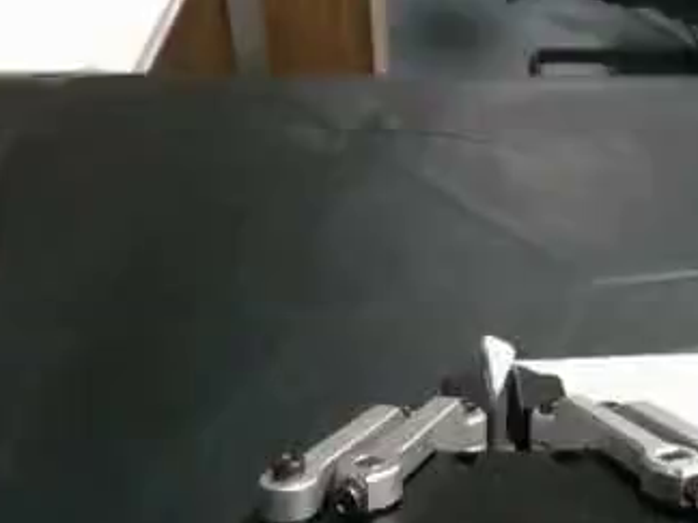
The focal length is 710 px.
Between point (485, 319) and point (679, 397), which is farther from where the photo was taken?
point (485, 319)

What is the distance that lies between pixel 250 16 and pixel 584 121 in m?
0.710

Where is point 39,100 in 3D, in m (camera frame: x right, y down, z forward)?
(-0.145, -0.078, 0.362)

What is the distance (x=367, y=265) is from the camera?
272 millimetres

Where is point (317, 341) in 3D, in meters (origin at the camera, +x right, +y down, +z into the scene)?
(-0.009, 0.027, 0.248)

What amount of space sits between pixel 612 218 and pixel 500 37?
1.902m

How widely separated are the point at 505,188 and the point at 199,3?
0.717 m

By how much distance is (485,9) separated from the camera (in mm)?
2172

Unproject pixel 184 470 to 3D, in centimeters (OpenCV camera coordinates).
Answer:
(-4.6, 6.0, 22.0)

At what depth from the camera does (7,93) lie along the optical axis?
36.6 centimetres

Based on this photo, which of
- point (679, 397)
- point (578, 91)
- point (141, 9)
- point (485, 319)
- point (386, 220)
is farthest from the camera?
point (141, 9)

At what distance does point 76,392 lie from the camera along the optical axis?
24.2cm

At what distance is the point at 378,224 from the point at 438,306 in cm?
4.9

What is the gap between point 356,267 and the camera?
0.890 ft

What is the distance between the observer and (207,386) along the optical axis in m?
0.240

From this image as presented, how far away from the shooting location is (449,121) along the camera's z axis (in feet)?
1.092

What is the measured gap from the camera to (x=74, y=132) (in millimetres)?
341

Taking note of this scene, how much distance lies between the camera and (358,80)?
0.361 m

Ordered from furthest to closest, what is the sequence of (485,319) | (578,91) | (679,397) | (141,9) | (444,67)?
1. (444,67)
2. (141,9)
3. (578,91)
4. (485,319)
5. (679,397)

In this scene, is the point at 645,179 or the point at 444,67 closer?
the point at 645,179

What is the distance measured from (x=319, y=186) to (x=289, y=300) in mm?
63

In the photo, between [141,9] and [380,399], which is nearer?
[380,399]

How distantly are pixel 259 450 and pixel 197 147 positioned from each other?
156 millimetres
